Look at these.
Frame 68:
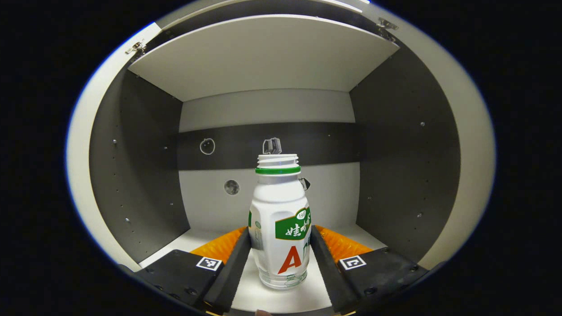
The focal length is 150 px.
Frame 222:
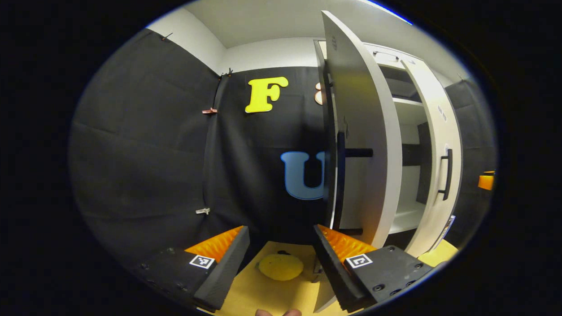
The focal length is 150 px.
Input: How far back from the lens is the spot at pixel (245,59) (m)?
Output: The z-distance from the camera to the spot at pixel (245,59) is 0.994 meters.
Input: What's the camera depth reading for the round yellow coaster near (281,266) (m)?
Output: From the viewpoint of this photo, the round yellow coaster near (281,266) is 0.466 meters away.
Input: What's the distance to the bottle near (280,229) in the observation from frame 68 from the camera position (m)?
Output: The bottle near (280,229) in the observation from frame 68 lies at roughly 0.100 meters from the camera.
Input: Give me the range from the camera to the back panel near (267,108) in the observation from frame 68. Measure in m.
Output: The distance from the camera to the back panel near (267,108) in the observation from frame 68 comes out to 0.348 meters.
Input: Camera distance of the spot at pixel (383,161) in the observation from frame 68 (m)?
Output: Measured from the camera, the spot at pixel (383,161) in the observation from frame 68 is 0.250 meters away.
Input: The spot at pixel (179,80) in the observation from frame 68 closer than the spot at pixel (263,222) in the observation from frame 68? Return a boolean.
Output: False
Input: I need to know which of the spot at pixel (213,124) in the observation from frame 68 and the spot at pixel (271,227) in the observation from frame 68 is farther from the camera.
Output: In terms of distance to the camera, between the spot at pixel (213,124) in the observation from frame 68 and the spot at pixel (271,227) in the observation from frame 68 the larger belongs to the spot at pixel (213,124) in the observation from frame 68.
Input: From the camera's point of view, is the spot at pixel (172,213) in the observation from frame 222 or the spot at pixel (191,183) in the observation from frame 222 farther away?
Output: Out of the spot at pixel (191,183) in the observation from frame 222 and the spot at pixel (172,213) in the observation from frame 222, the one further from the camera is the spot at pixel (191,183) in the observation from frame 222.
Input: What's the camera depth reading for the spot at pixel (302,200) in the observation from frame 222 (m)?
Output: In camera coordinates, the spot at pixel (302,200) in the observation from frame 222 has a depth of 0.861 meters.
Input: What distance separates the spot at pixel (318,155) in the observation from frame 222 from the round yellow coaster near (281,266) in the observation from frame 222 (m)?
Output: Taking depth into account, the spot at pixel (318,155) in the observation from frame 222 and the round yellow coaster near (281,266) in the observation from frame 222 are 0.728 meters apart.
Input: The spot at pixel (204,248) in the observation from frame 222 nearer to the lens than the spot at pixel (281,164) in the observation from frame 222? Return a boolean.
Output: True
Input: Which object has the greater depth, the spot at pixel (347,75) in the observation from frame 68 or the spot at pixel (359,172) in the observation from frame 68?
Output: Comparing the spot at pixel (359,172) in the observation from frame 68 and the spot at pixel (347,75) in the observation from frame 68, the more distant object is the spot at pixel (359,172) in the observation from frame 68.
